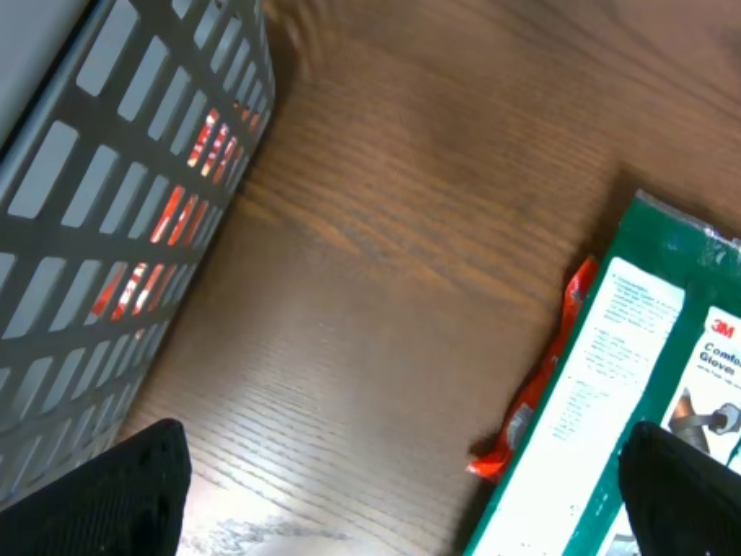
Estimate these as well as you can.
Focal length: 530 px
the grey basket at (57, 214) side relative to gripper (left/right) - left
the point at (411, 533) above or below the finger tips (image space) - below
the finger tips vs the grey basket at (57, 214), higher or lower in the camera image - lower
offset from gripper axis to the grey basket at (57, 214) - left by 0.094 m and up by 0.020 m
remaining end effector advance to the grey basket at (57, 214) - 0.065 m
